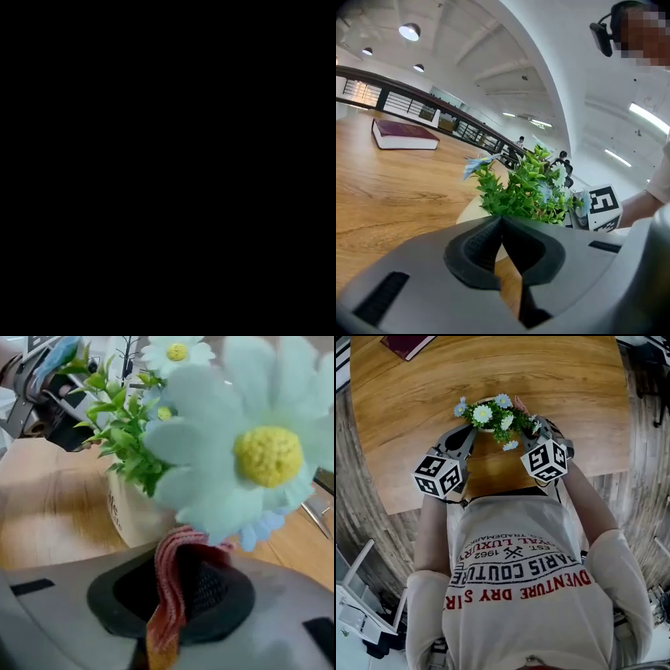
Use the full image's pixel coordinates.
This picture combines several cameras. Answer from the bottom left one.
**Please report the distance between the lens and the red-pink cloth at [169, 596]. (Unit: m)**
about 0.101 metres

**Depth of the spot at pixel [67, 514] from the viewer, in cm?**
about 15.5 centimetres

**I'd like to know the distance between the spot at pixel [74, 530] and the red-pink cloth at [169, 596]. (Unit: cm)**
about 12.1 centimetres

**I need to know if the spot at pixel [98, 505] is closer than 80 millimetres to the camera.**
no

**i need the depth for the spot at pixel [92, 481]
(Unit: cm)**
about 20.2 centimetres

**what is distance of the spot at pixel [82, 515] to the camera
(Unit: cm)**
about 16.0 centimetres

